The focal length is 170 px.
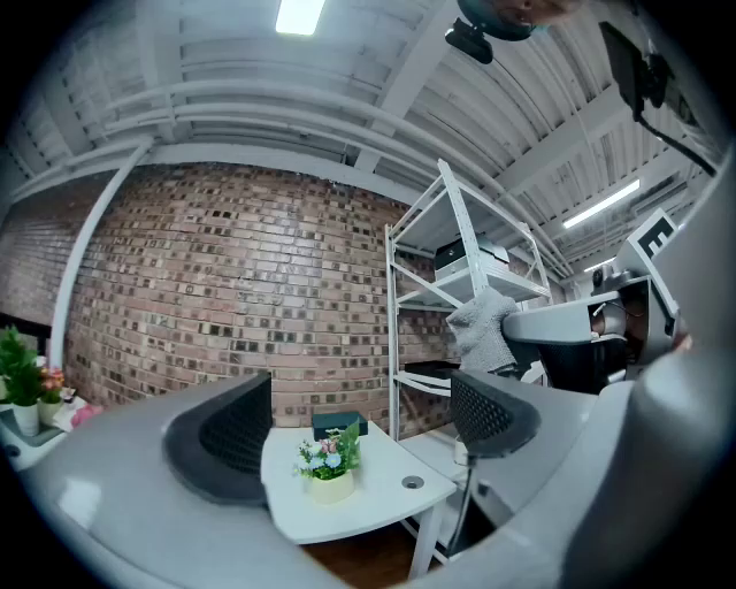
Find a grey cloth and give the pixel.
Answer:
(487,327)

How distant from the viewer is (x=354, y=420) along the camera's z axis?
0.681 metres

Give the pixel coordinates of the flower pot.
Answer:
[329,469]
